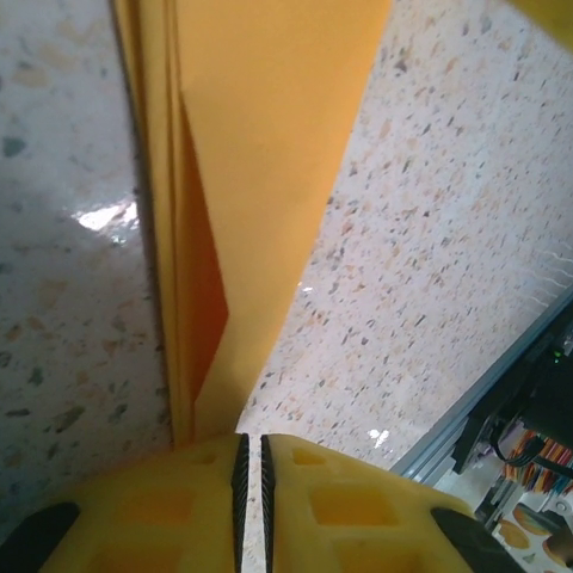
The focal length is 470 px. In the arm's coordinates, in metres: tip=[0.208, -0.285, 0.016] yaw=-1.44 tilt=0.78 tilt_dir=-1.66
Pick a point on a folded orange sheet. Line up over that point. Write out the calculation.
Folded orange sheet: pixel (259, 143)
Going straight down, the gripper lands at: (230, 435)
Gap right in the image ≈ 0.006 m
Gap up in the image ≈ 0.061 m
Image right, in the arm's axes = (cos(yaw), sin(yaw)) = (cos(-1.44), sin(-1.44)) = (0.130, -0.991)
Image up, in the arm's axes = (-sin(yaw), cos(yaw)) = (0.991, 0.130)
Move = gap right × image right + gap up × image up = 0.006 × (0.130, -0.991) + 0.061 × (0.991, 0.130) = (0.061, 0.002) m
Target = tip + move = (0.208, -0.285) + (0.061, 0.002) = (0.269, -0.283) m
Distance to move = √(0.061² + 0.002²) = 0.061 m
Lined up before the move (within 0.02 m)? 0.061 ≥ 0.02, so no
